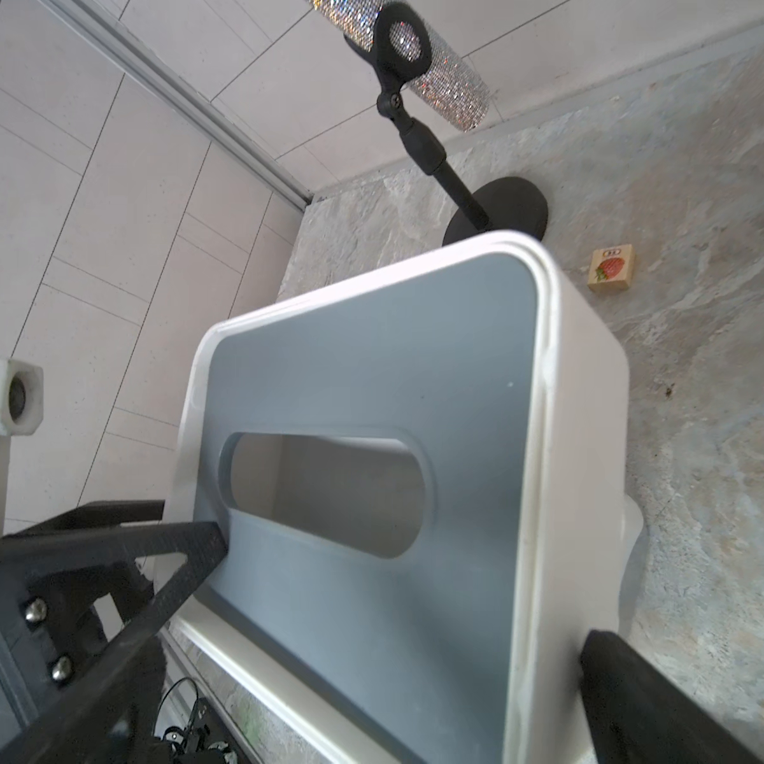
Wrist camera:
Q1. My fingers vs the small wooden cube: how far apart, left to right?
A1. right 193 mm

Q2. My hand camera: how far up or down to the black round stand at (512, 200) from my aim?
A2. up 67 mm

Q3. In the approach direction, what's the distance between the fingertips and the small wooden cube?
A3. 298 mm

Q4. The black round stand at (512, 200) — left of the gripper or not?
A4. no

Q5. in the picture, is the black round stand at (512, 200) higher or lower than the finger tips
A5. higher

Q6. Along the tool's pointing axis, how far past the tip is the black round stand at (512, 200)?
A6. 419 mm

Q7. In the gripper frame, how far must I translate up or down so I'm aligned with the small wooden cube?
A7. up 20 mm

